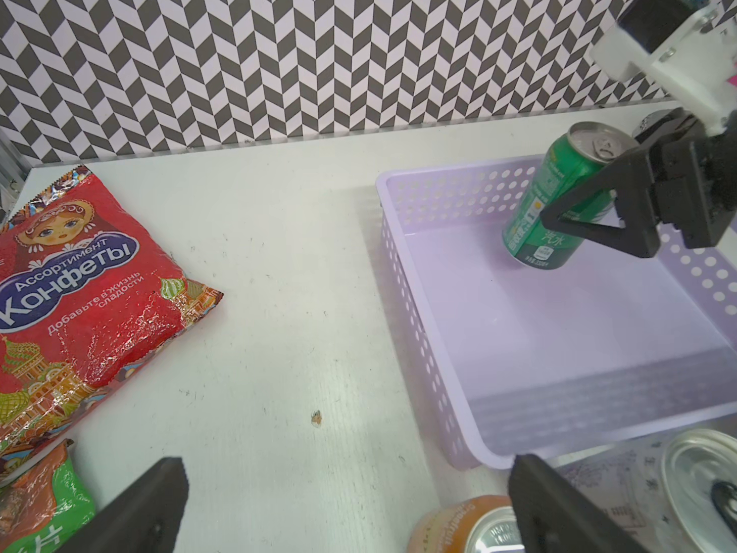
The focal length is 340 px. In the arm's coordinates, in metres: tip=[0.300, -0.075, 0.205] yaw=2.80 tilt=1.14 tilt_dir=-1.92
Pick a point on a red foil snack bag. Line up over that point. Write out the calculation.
Red foil snack bag: pixel (21, 330)
Going straight down, the gripper lands at: (330, 523)
Error right in the picture ~ -0.265 m
Error up in the picture ~ 0.124 m
Picture right, in the arm's axes = (cos(yaw), sin(yaw)) = (cos(2.80), sin(2.80)) = (-0.942, 0.335)
Picture up, in the arm's axes = (-sin(yaw), cos(yaw)) = (-0.335, -0.942)
Move = error right * picture right + error up * picture up = -0.265 * (-0.942, 0.335) + 0.124 * (-0.335, -0.942) = (0.208, -0.206) m
New position = tip + move = (0.300, -0.075) + (0.208, -0.206) = (0.508, -0.281) m
Distance to move = sqrt(0.208**2 + (-0.206)**2) = 0.293 m
Lined up to begin with (within 0.02 m)? 0.293 >= 0.02, so no
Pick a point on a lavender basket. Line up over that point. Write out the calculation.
Lavender basket: pixel (607, 349)
Going straight down, the gripper lands at: (330, 523)
Error right in the picture ~ 0.266 m
Error up in the picture ~ 0.129 m
Picture right, in the arm's axes = (cos(yaw), sin(yaw)) = (cos(2.80), sin(2.80)) = (-0.942, 0.335)
Picture up, in the arm's axes = (-sin(yaw), cos(yaw)) = (-0.335, -0.942)
Move = error right * picture right + error up * picture up = 0.266 * (-0.942, 0.335) + 0.129 * (-0.335, -0.942) = (-0.294, -0.032) m
New position = tip + move = (0.300, -0.075) + (-0.294, -0.032) = (0.006, -0.107) m
Distance to move = sqrt((-0.294)**2 + (-0.032)**2) = 0.296 m
Lined up to begin with (within 0.02 m)? 0.296 >= 0.02, so no
